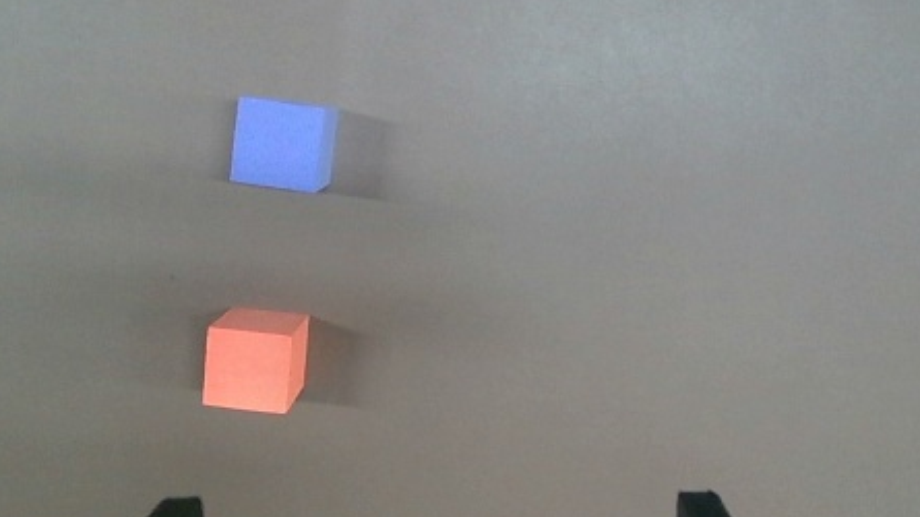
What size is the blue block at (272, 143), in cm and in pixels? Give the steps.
True size ≈ 6.8 cm
Edge pixels: (233, 139), (332, 151)
Apparent size = sqrt((332 - 233)^2 + (151 - 139)^2) = 100 px
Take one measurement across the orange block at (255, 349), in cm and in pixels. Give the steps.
True size ≈ 7.4 cm
Edge pixels: (251, 411), (259, 312)
Apparent size = sqrt((259 - 251)^2 + (411 - 312)^2) = 99 px
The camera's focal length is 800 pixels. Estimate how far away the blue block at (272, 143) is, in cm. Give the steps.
Distance = focal length * true size / apparent size = 800 * 6.8 / 100 = 54.4 cm
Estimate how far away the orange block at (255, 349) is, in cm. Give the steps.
Distance = focal length * true size / apparent size = 800 * 7.4 / 99 = 59.8 cm
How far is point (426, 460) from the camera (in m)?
0.66
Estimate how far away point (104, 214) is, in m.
0.63
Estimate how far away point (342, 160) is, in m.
0.62
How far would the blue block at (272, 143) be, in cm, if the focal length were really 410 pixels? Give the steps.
Distance = focal length * true size / apparent size = 410 * 6.8 / 100 = 27.9 cm
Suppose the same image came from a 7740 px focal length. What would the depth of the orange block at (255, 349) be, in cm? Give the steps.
Distance = focal length * true size / apparent size = 7740 * 7.4 / 99 = 578.5 cm
